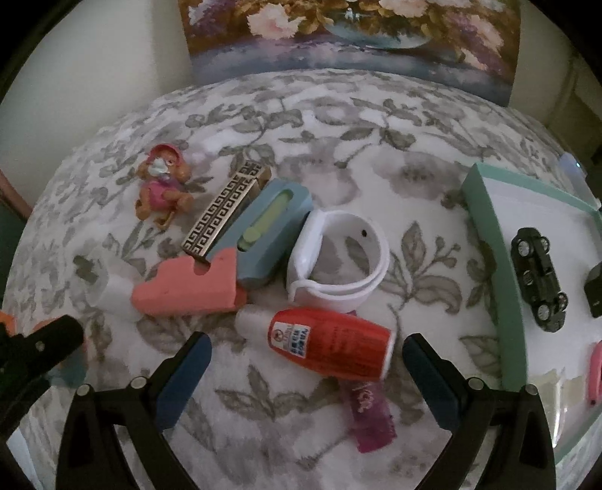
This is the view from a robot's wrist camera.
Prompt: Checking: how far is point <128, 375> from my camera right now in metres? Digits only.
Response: 0.109

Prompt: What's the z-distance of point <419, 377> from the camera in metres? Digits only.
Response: 0.084

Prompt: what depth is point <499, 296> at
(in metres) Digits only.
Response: 0.104

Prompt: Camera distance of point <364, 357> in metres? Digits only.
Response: 0.080

